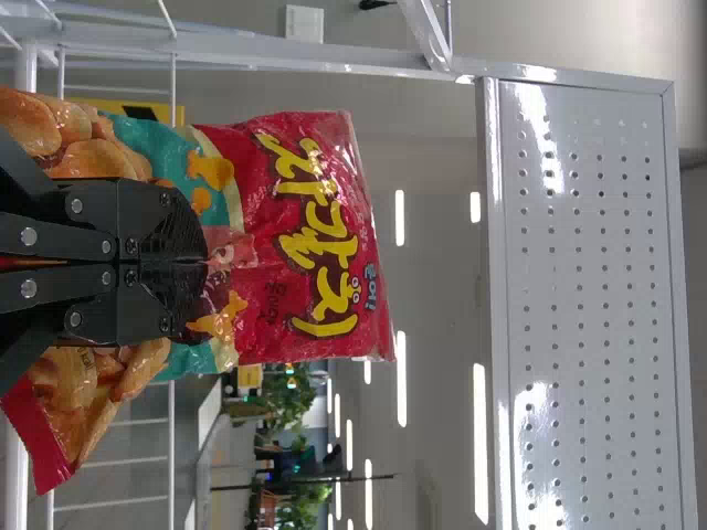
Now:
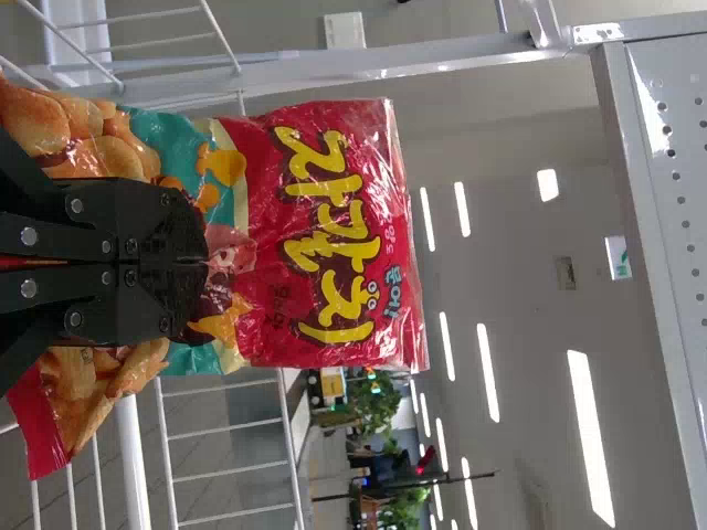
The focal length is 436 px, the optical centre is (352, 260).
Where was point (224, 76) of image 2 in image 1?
[159, 38]
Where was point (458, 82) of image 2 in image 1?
[404, 95]
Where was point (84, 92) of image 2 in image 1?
[18, 22]
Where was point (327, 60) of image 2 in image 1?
[254, 42]
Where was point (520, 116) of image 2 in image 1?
[455, 137]
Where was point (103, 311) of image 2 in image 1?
on the gripper
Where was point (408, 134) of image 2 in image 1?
hidden
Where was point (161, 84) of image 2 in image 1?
[98, 32]
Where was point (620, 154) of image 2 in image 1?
[484, 167]
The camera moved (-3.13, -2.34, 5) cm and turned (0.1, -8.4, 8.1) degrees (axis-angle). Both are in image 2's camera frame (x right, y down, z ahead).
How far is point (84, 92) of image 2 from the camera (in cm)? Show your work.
Same point in image 1: (18, 22)
Lens distortion: small
With the camera's turn undone = (18, 22) rotated by (-0.1, 8.4, -8.1) degrees = (84, 86)
Shift in y = 86 - 92 = -6 px, too small to triangulate
Depth by eye ≈ 27.3 cm
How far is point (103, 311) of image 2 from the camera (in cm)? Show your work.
Same point in image 1: it moves with the camera, so can't triangulate
Depth by eye ≈ 12.5 cm
